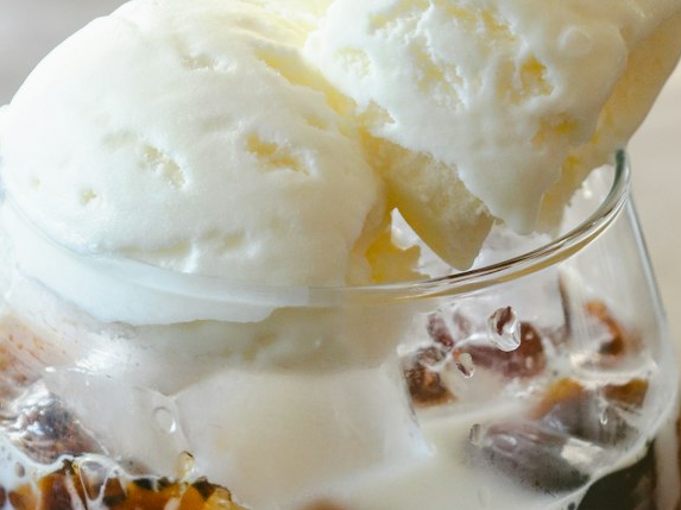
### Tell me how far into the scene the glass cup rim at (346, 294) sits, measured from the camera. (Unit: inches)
13.5

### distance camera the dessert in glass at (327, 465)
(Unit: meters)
0.355

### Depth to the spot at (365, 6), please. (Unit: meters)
0.347

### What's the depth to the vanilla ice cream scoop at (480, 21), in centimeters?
34.5

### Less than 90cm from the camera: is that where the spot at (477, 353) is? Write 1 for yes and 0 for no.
1

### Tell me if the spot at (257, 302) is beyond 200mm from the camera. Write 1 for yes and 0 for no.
1

